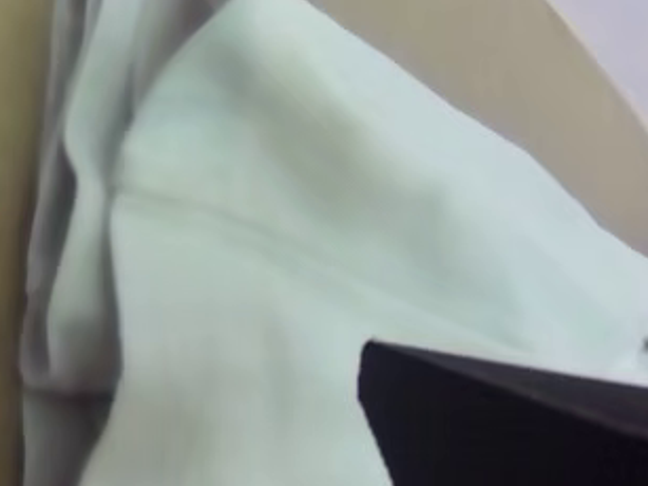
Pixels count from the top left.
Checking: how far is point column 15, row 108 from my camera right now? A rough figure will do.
Estimated at 14 centimeters.
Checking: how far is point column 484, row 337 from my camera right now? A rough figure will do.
Estimated at 23 centimeters.
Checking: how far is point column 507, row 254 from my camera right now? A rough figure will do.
Estimated at 23 centimeters.
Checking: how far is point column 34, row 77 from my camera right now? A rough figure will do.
Estimated at 15 centimeters.
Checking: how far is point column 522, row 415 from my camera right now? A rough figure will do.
Estimated at 8 centimeters.
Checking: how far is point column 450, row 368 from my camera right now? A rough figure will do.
Estimated at 9 centimeters.
